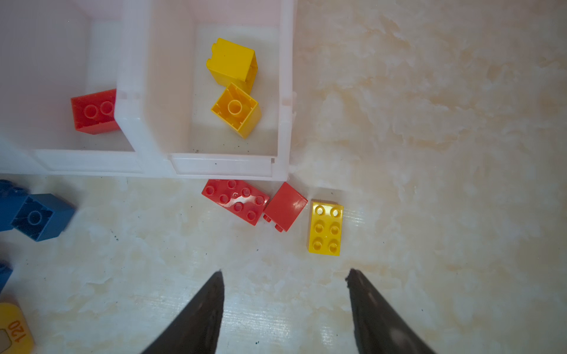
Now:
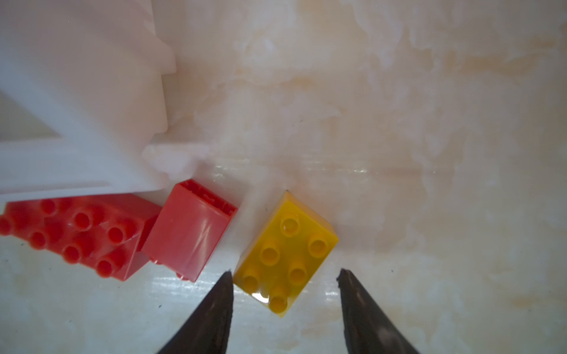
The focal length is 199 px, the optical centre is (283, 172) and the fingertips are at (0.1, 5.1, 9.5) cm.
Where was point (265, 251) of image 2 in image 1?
[317, 221]
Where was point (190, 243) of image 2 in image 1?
[287, 212]
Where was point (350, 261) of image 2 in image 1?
[361, 234]
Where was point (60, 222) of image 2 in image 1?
[234, 192]
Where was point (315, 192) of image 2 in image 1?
[345, 195]
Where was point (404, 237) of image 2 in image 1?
[390, 224]
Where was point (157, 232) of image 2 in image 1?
[272, 205]
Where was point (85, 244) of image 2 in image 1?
[243, 204]
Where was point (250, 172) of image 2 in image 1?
[314, 181]
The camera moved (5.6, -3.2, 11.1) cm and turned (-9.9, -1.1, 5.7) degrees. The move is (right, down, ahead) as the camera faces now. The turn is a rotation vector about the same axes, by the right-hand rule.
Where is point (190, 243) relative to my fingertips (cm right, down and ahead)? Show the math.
Same point in image 1: (287, 212)
Lens distortion: small
With the camera's turn undone = (287, 212) rotated by (9.9, 1.1, -5.7) degrees = (293, 176)
Parallax in x = 293 - 190 = 103 px
Pixels from centre = 293 - 283 = 10 px
Depth = (focal length × move right - pixels from centre × move ahead) / parallax = (199 × 5.6 - 10 × 11.1) / 103 = (1114.4 - 111) / 103 = 1003.4 / 103 = 9.7 cm
Right of the camera ≈ -4.6 cm
Down from the camera ≈ 3.2 cm
Offset = (right, down, depth) - fingertips = (-4.6, 3.2, 9.7) - (0.1, 5.1, 9.5) = (-4.7, -1.9, 0.2) cm
Would closing now pinch that exact spot? maybe
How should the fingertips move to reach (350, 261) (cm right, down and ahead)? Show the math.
Same point in image 1: (361, 234)
Lens distortion: small
With the camera's turn undone = (361, 234) rotated by (9.9, 1.1, -5.7) degrees = (367, 190)
Parallax in y = 190 - 261 = -71 px
Pixels from centre = 190 - 172 = 18 px
Depth = (focal length × move down - pixels from centre × move ahead) / parallax = (199 × (-3.2) - 18 × 11.1) / (-71) = (-636.8 - 199.8) / (-71) = -836.6 / (-71) = 11.8 cm
Right of the camera ≈ 3.9 cm
Down from the camera ≈ 4.9 cm
Offset = (right, down, depth) - fingertips = (3.9, 4.9, 11.8) - (0.1, 5.1, 9.5) = (3.8, -0.2, 2.3) cm
Would closing now pinch that exact spot? no
